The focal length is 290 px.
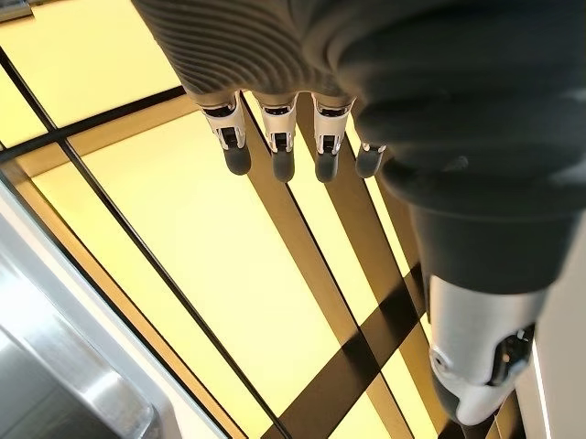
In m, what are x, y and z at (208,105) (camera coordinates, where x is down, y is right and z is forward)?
(-0.051, -0.036, 0.112)

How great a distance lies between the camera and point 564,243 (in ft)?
0.188

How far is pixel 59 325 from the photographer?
26.0cm

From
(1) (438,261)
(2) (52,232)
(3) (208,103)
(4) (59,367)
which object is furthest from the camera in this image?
(2) (52,232)

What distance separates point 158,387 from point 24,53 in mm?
407

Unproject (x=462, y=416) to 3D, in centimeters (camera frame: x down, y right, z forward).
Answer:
(5.9, 5.3, 9.4)

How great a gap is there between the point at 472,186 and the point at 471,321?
37 millimetres

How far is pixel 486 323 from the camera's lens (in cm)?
7.1

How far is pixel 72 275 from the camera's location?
0.319 meters

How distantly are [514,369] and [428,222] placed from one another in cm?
5.0

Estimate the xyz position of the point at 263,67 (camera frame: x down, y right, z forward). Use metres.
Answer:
(-0.047, -0.010, 0.080)

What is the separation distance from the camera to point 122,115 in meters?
0.350

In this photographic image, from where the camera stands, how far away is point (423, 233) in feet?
0.228

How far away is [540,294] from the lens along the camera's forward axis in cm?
6.4

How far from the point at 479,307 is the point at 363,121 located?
0.052 meters

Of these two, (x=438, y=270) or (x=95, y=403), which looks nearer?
(x=438, y=270)

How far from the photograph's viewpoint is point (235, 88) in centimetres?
9.2

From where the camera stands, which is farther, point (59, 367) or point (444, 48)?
point (59, 367)

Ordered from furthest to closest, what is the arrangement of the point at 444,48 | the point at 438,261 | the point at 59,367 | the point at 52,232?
the point at 52,232 > the point at 59,367 > the point at 438,261 > the point at 444,48

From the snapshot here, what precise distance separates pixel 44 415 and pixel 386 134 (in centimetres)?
35.5

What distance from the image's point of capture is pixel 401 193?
0.068 m

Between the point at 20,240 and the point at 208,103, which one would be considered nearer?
the point at 208,103

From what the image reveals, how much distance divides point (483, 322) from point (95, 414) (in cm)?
33.7
